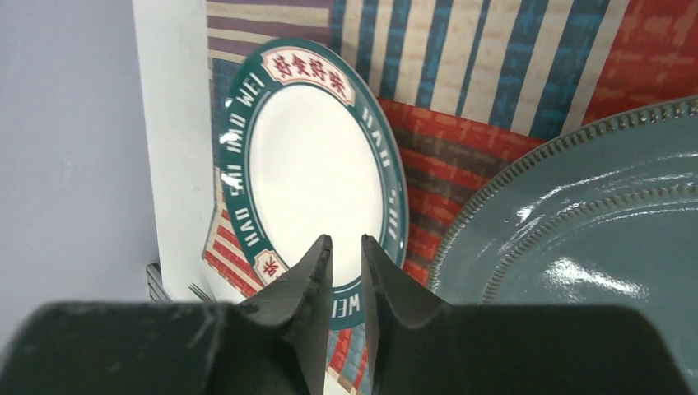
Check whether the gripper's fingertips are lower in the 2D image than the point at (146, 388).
No.
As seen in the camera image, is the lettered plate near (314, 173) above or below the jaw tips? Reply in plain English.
In the camera image, the lettered plate near (314, 173) is above the jaw tips.
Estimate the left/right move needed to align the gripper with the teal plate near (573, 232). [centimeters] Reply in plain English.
9.0cm right, roughly.
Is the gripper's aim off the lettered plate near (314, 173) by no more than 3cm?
No
